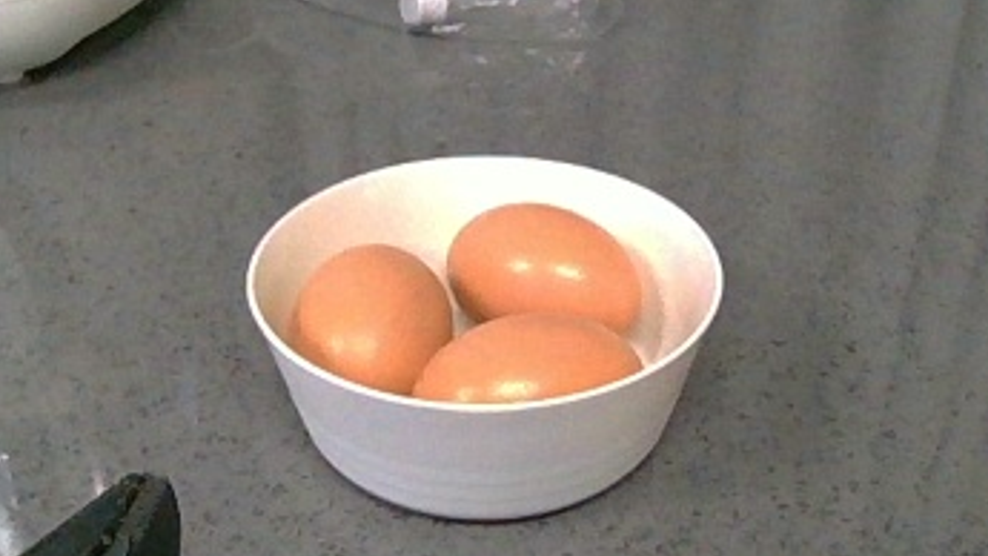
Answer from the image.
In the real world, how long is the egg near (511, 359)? 0.049 meters
